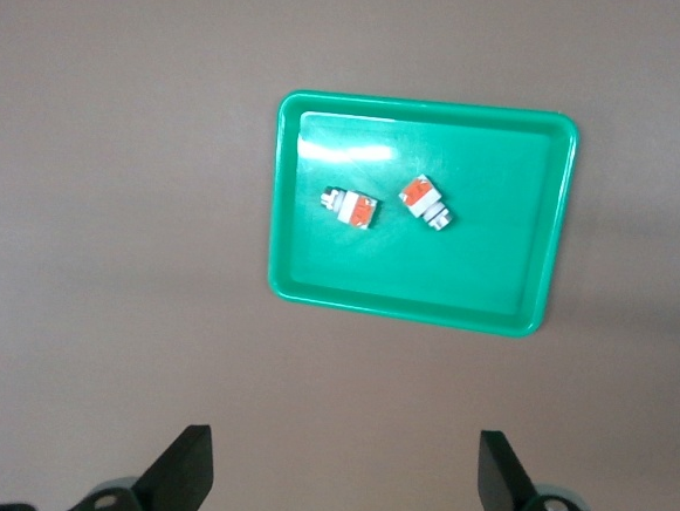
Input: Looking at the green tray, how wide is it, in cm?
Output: 33.5
